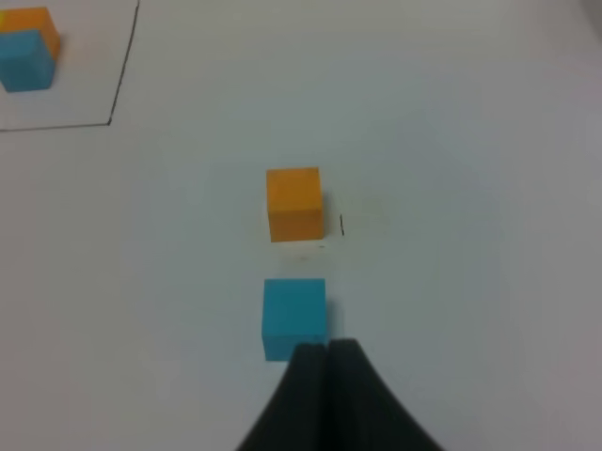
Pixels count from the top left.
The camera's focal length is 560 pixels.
Does the hand's line of travel pass the orange block @ 295,216 at a distance of 3.6 centimetres or less? Reply YES or NO.
Answer: NO
In this image, is the blue block @ 293,301 less than 20 centimetres from the tips of the fingers? Reply YES or NO.
Answer: NO
How far is the orange block @ 295,216 in front of your fingers, counting only the gripper's forward direction? A rough figure will do.
Answer: 28 centimetres
